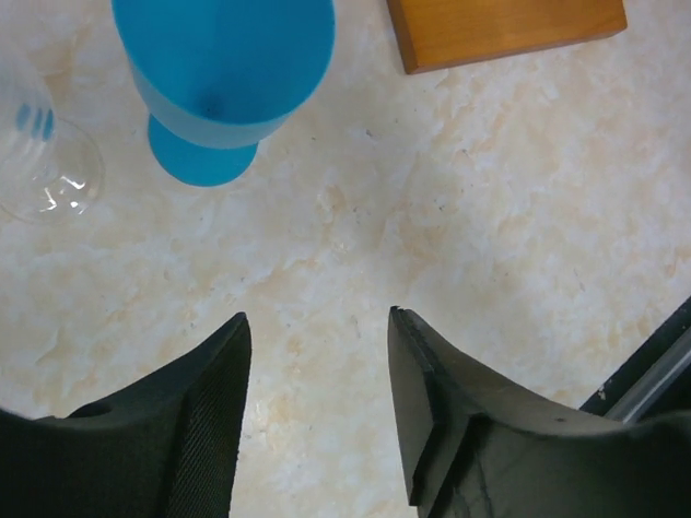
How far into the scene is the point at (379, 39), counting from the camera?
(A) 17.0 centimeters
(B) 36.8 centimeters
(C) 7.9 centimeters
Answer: (B) 36.8 centimeters
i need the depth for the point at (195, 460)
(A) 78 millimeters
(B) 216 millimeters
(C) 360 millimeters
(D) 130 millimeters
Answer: (A) 78 millimeters
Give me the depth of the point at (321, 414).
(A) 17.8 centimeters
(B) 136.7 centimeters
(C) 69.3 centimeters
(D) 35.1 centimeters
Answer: (D) 35.1 centimeters
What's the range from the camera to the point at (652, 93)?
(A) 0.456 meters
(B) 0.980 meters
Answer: (A) 0.456 meters
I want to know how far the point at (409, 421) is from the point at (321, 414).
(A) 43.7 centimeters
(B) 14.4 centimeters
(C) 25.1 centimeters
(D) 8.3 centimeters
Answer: (C) 25.1 centimeters
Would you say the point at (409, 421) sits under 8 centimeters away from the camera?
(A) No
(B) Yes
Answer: (A) No
